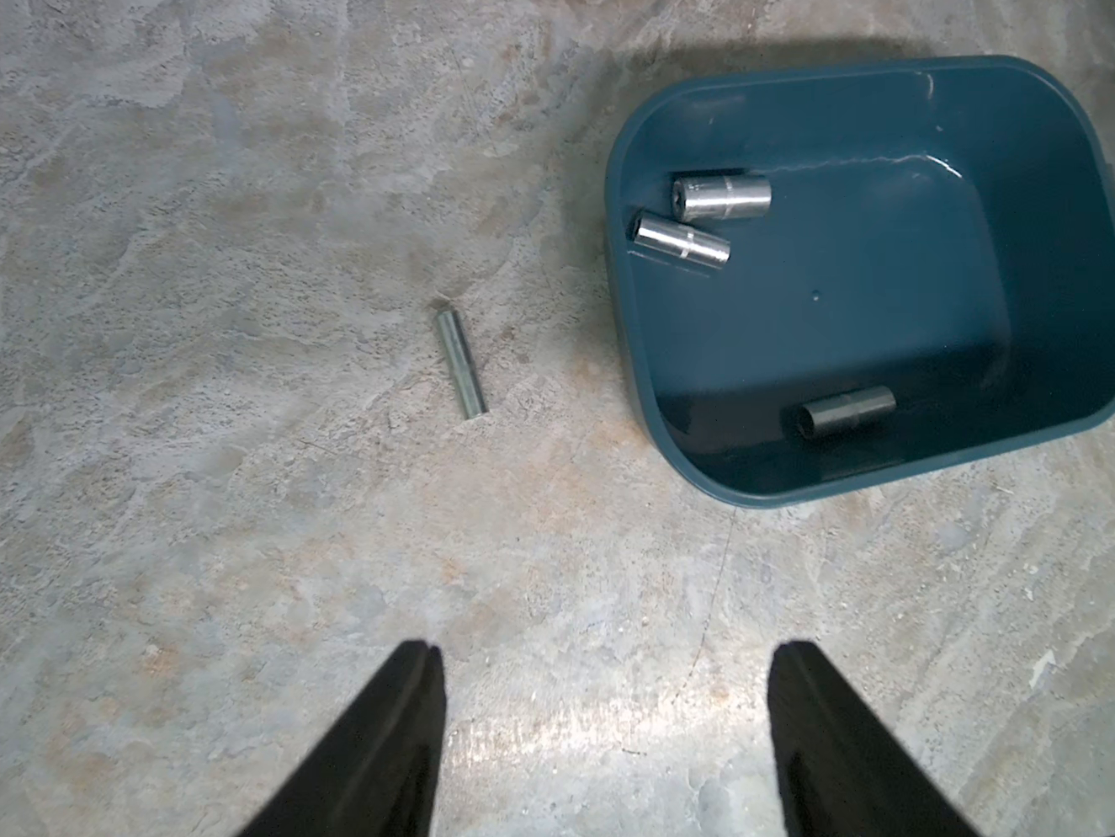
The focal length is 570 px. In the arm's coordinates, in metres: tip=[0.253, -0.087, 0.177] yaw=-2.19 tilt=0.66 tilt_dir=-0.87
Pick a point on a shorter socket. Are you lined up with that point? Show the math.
Shorter socket: at (832, 415)
Spot straight below the gripper: (540, 528)
Offset right in the image ≈ 0.140 m
Offset up in the image ≈ 0.048 m
Image right, in the arm's axes = (cos(yaw), sin(yaw)) = (cos(-2.19), sin(-2.19)) = (-0.580, -0.814)
Image up, in the arm's axes = (-sin(yaw), cos(yaw)) = (0.814, -0.580)
Move = offset right × image right + offset up × image up = 0.140 × (-0.580, -0.814) + 0.048 × (0.814, -0.580) = (-0.042, -0.142) m
Goal = tip + move = (0.253, -0.087) + (-0.042, -0.142) = (0.211, -0.229) m
Distance to move = √((-0.042)² + (-0.142)²) = 0.148 m
Lined up (within 0.02 m)? 0.148 ≥ 0.02, so no
